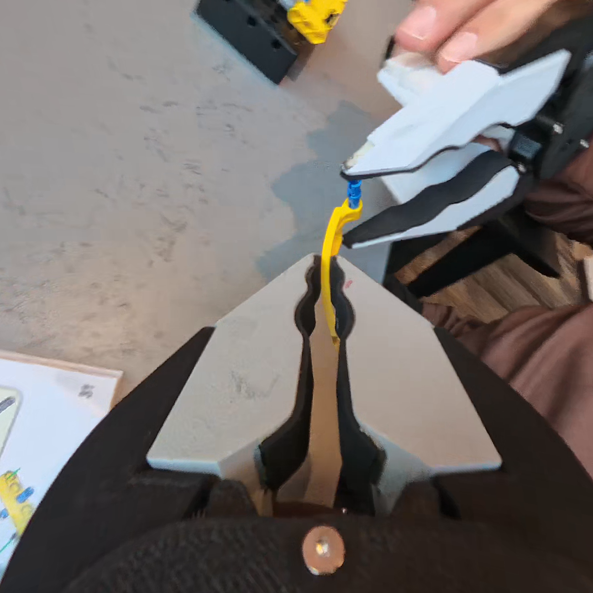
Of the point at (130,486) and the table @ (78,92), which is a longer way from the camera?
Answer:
My answer is the table @ (78,92).
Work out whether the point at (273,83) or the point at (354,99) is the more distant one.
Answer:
The point at (354,99) sits farther back.
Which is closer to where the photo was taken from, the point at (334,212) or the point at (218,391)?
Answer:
That would be the point at (218,391).
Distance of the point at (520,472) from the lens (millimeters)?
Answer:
Estimated at 60 millimeters.
